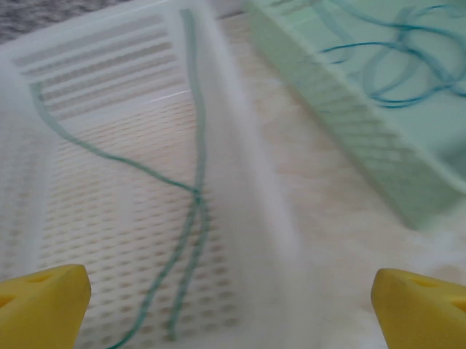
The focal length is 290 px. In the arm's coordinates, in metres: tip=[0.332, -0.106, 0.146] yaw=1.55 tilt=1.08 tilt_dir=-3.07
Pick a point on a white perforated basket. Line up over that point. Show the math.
White perforated basket: pixel (109, 67)
Going straight down, the gripper lands at: (260, 333)
Offset right in the image ≈ -0.151 m
Offset up in the image ≈ 0.258 m
Image right, in the arm's axes = (cos(yaw), sin(yaw)) = (cos(1.55), sin(1.55)) = (0.021, 1.000)
Image up, in the arm's axes = (-sin(yaw), cos(yaw)) = (-1.000, 0.021)
Move = offset right · image right + offset up · image up = -0.151 · (0.021, 1.000) + 0.258 · (-1.000, 0.021) = (-0.261, -0.146) m
New position = tip + move = (0.332, -0.106) + (-0.261, -0.146) = (0.071, -0.252) m
Distance to move = √((-0.261)² + (-0.146)²) = 0.299 m
Already lined up (within 0.02 m)? 0.299 ≥ 0.02, so no
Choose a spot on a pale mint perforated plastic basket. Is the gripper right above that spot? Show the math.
Pale mint perforated plastic basket: pixel (408, 149)
Going straight down, the gripper lands at: (260, 333)
Offset right in the image ≈ 0.100 m
Offset up in the image ≈ 0.088 m
Image right, in the arm's axes = (cos(yaw), sin(yaw)) = (cos(1.55), sin(1.55)) = (0.021, 1.000)
Image up, in the arm's axes = (-sin(yaw), cos(yaw)) = (-1.000, 0.021)
Move = offset right · image right + offset up · image up = 0.100 · (0.021, 1.000) + 0.088 · (-1.000, 0.021) = (-0.086, 0.102) m
New position = tip + move = (0.332, -0.106) + (-0.086, 0.102) = (0.246, -0.004) m
Distance to move = √((-0.086)² + 0.102²) = 0.133 m
Lined up (within 0.02 m)? 0.133 ≥ 0.02, so no
